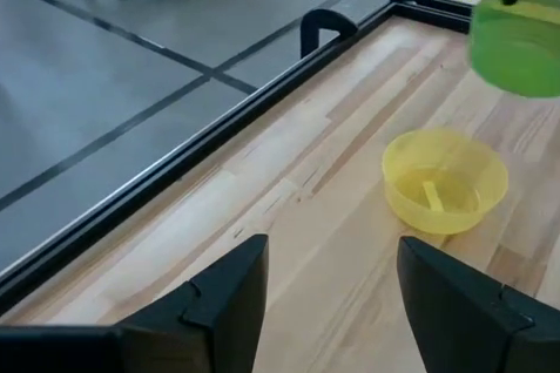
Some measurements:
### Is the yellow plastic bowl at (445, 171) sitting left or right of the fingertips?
Right

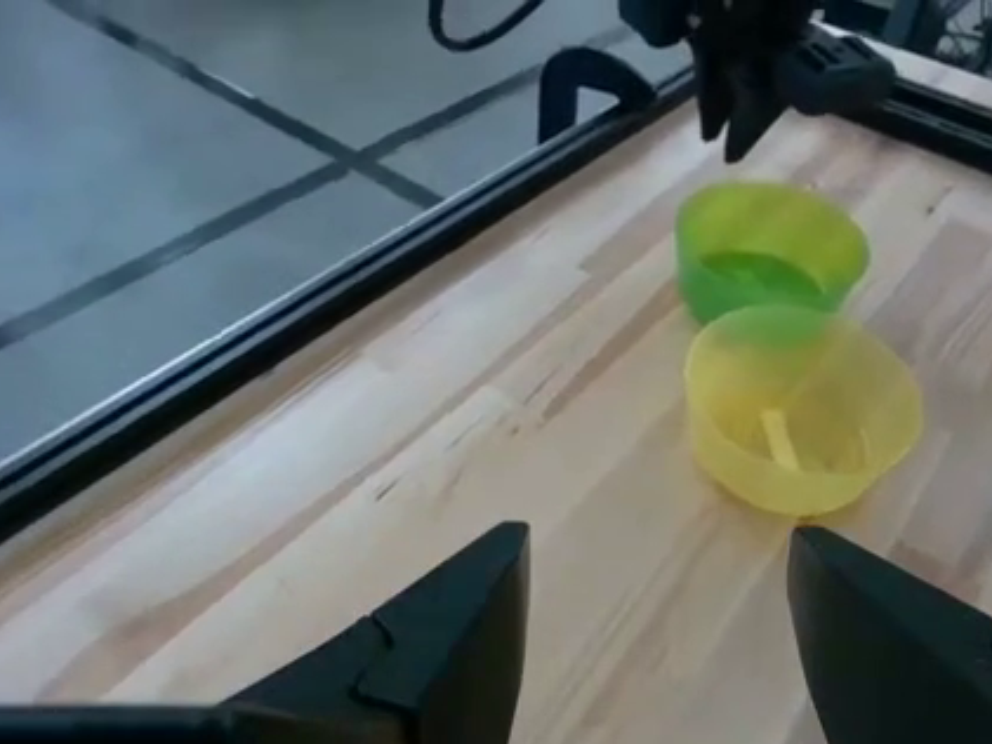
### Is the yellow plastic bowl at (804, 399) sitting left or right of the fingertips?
Right

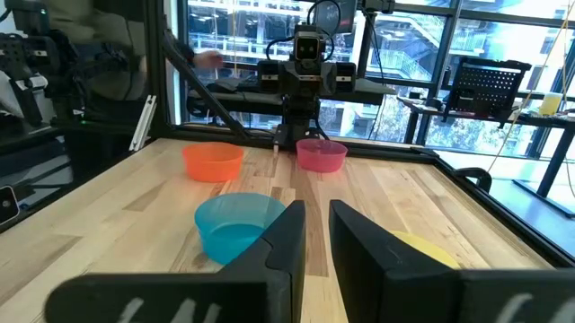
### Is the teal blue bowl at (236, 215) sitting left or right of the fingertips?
Left

